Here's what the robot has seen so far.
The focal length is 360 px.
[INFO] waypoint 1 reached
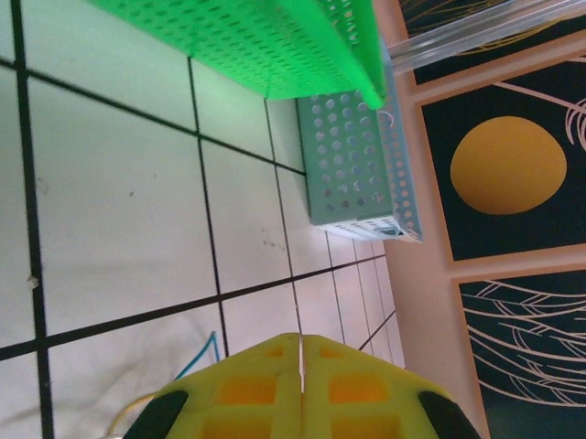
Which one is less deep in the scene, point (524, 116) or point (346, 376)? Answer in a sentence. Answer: Checking point (524, 116) against point (346, 376), the one with less depth is point (346, 376).
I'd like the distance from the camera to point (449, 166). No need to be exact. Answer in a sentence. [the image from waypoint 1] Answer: Point (449, 166) has a depth from the camera of 683 millimeters.
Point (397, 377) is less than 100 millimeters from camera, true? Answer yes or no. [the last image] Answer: Yes.
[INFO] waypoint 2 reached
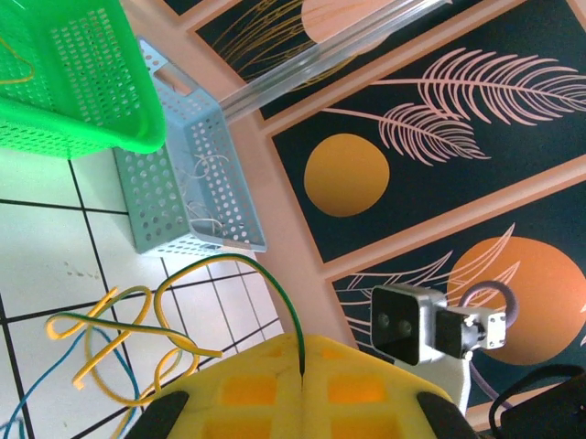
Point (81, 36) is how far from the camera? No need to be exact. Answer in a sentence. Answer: Point (81, 36) lies at roughly 411 millimeters from the camera.
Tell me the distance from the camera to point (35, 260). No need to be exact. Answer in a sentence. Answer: Seen from the camera, point (35, 260) lies at a depth of 305 millimeters.
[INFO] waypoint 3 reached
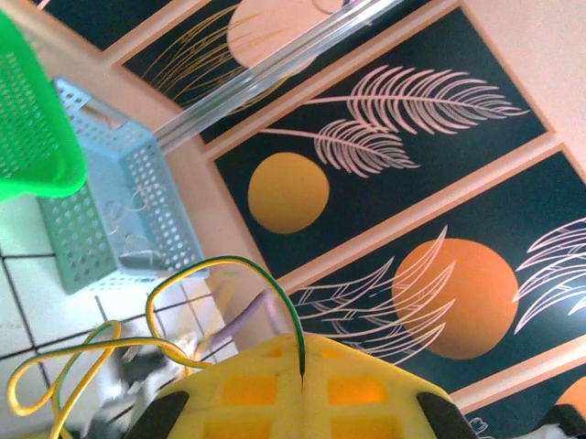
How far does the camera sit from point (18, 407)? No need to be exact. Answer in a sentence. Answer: Looking through the camera, point (18, 407) is about 304 millimeters away.
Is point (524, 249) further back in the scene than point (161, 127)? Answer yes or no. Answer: No.
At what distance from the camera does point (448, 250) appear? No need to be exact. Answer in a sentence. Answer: The photo places point (448, 250) at a depth of 703 millimeters.
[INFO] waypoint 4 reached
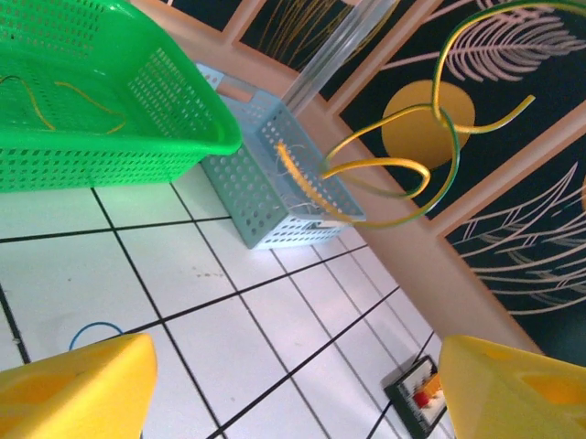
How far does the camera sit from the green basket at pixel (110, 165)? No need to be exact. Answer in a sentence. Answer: The green basket at pixel (110, 165) has a depth from the camera of 317 millimeters.
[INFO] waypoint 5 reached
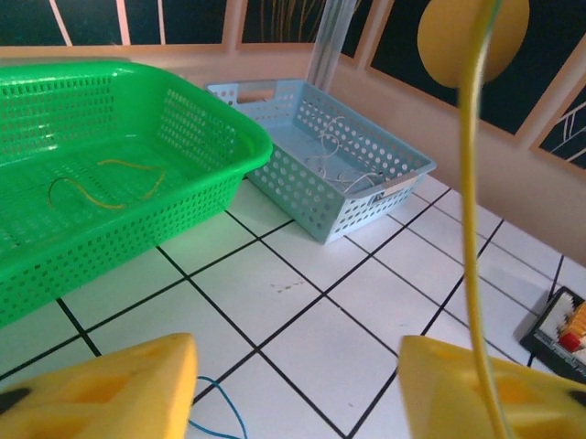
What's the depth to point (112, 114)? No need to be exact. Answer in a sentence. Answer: Relative to the camera, point (112, 114) sits at a depth of 477 millimeters.
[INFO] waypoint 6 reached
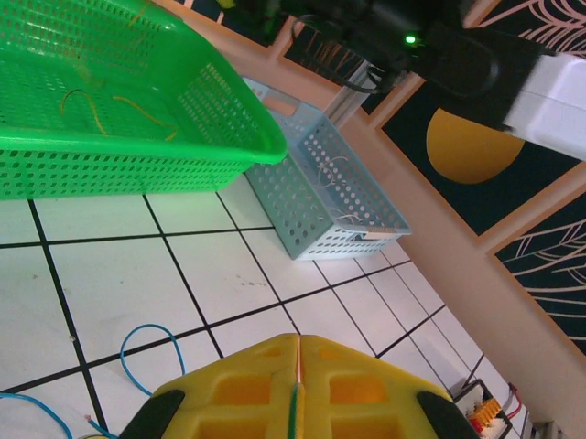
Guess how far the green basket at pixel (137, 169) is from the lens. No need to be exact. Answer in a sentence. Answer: The green basket at pixel (137, 169) appears at a camera distance of 306 millimeters.
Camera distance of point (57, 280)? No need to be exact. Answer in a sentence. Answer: Point (57, 280) appears at a camera distance of 257 millimeters.
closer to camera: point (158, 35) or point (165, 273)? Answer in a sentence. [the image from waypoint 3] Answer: When point (158, 35) and point (165, 273) are compared by distance to the camera, the closer is point (165, 273).
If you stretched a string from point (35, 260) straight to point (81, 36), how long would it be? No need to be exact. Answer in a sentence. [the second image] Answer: The vector from point (35, 260) to point (81, 36) has a length of 269 millimeters.
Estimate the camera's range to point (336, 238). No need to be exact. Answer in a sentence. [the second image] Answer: Point (336, 238) appears at a camera distance of 764 millimeters.
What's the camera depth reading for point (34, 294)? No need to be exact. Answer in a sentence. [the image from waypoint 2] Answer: The photo places point (34, 294) at a depth of 292 millimeters.
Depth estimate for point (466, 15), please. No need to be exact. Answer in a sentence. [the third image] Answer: From where the picture was taken, point (466, 15) is about 718 millimeters away.
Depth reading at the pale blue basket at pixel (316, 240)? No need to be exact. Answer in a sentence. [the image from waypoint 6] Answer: By my estimate, the pale blue basket at pixel (316, 240) is 423 millimeters from the camera.
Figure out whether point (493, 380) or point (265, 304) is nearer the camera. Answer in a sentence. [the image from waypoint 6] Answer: Comparing point (265, 304) and point (493, 380), the smaller distance from the camera belongs to point (265, 304).
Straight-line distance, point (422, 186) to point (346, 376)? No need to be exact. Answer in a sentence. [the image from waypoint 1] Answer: distance from point (422, 186) to point (346, 376) is roughly 683 millimeters
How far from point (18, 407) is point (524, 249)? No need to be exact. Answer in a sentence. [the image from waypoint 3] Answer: The distance of point (524, 249) from point (18, 407) is about 766 millimeters.
